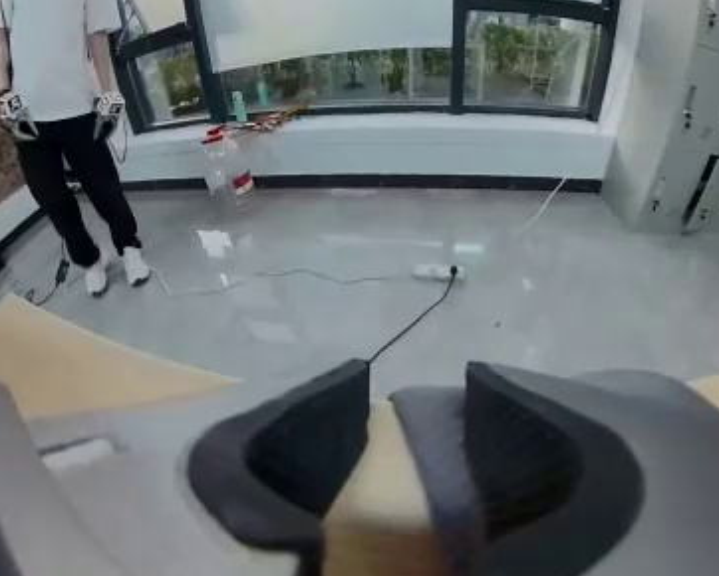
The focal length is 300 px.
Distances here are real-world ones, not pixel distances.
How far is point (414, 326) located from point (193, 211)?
1.59 m

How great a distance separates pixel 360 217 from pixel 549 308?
1000 mm

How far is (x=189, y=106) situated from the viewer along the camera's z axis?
1889 mm

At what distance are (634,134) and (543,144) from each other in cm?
50.2

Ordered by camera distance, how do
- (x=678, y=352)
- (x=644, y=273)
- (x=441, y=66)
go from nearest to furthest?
1. (x=678, y=352)
2. (x=644, y=273)
3. (x=441, y=66)

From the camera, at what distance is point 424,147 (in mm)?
1503

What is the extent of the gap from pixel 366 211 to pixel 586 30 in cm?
172.6

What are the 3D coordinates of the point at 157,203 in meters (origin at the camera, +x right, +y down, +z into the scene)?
(-1.498, -0.542, 1.983)

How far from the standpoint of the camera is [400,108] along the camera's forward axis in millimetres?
1567

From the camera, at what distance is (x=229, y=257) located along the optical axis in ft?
4.72

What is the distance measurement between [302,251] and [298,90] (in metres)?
1.13

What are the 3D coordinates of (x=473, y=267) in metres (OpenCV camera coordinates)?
(0.470, -0.076, 1.178)

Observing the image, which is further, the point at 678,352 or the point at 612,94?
the point at 612,94

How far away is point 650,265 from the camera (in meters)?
0.98

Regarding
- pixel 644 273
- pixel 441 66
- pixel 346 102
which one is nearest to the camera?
pixel 644 273

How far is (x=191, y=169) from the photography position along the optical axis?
1.91 meters

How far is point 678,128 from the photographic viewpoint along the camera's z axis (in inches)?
27.34

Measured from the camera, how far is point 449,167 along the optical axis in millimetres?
1554

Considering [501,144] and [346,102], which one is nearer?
[501,144]

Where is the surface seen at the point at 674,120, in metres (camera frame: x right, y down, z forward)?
(1.303, -0.633, 0.683)

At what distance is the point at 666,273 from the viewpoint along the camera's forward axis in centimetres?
92.5

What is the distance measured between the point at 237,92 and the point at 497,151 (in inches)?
66.62

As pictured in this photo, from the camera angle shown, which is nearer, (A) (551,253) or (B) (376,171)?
(A) (551,253)
